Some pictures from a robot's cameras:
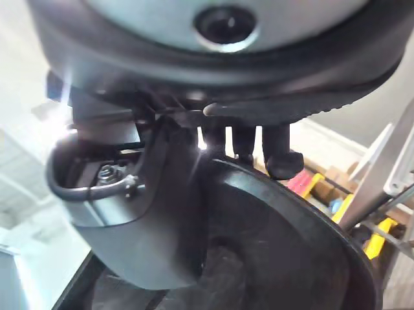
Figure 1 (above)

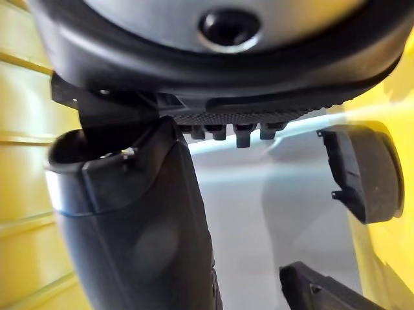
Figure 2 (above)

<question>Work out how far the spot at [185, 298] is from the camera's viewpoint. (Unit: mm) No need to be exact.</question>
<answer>80</answer>
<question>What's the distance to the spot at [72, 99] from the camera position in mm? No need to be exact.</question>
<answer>63</answer>
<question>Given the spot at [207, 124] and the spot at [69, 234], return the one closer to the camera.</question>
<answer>spot at [69, 234]</answer>
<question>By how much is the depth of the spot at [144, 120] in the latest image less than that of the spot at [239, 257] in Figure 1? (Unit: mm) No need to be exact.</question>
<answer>88</answer>
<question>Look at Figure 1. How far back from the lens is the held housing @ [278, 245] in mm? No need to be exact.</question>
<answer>131</answer>
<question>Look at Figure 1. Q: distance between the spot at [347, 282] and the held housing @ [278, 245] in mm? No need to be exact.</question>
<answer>41</answer>
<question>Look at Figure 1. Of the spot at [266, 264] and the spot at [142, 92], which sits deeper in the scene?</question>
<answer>spot at [266, 264]</answer>
